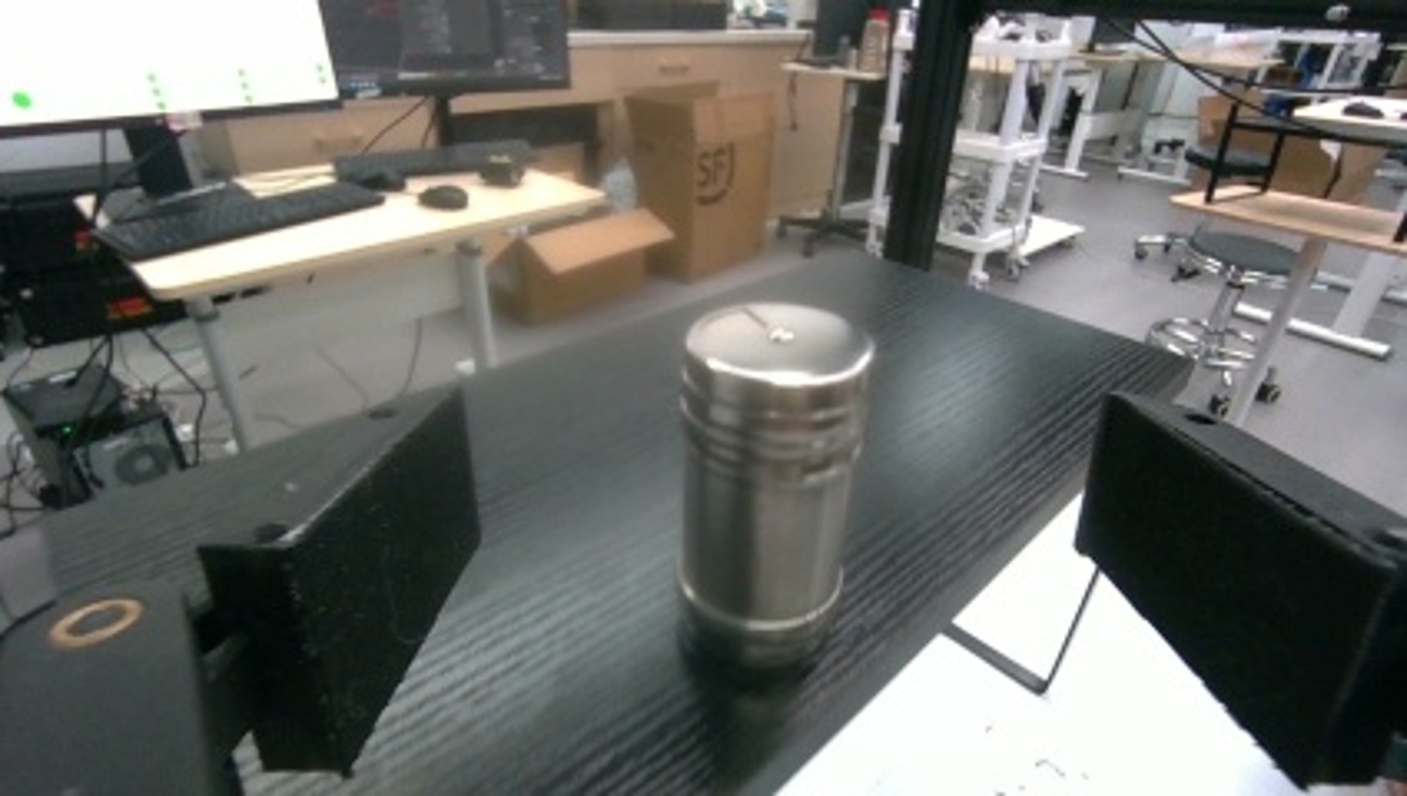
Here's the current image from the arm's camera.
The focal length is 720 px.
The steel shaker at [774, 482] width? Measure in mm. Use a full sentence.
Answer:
The span of the steel shaker at [774, 482] from edge to edge is 35 mm.
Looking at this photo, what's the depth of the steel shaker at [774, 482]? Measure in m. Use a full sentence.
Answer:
The camera is separated from the steel shaker at [774, 482] by 0.145 m.
